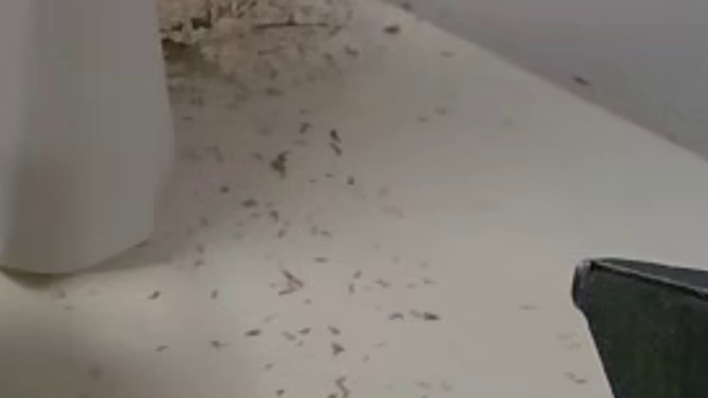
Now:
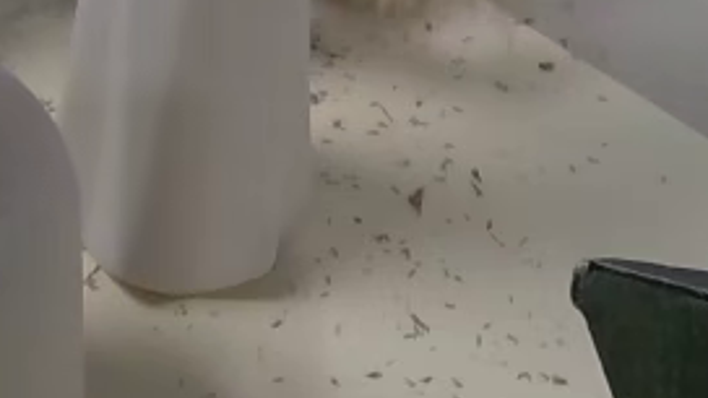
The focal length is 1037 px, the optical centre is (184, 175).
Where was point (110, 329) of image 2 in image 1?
out of view
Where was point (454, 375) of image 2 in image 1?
[331, 324]
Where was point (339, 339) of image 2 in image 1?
[217, 302]
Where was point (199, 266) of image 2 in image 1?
[70, 246]
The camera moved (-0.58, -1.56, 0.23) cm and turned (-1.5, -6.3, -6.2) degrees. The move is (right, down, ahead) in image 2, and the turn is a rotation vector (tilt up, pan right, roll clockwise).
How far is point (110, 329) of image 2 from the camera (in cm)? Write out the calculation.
Match in image 1: out of view, so can't triangulate
Depth by eye ≈ 29.5 cm
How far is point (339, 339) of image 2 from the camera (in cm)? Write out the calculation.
Match in image 1: (217, 302)
Lens distortion: small
With the camera's turn undone = (217, 302) rotated by (1.5, 6.3, 6.2) degrees = (319, 285)
Parallax in y = 285 − 339 = -54 px
Pixels from centre = 285 − 175 = 110 px
Depth = (focal length × move down − pixels from centre × move ahead) ÷ parallax = (1037 × (-1.56) − 110 × 0.23) ÷ (-54) = (-1617.72 − 25.3) ÷ (-54) = -1643.02 ÷ (-54) = 30.4 cm
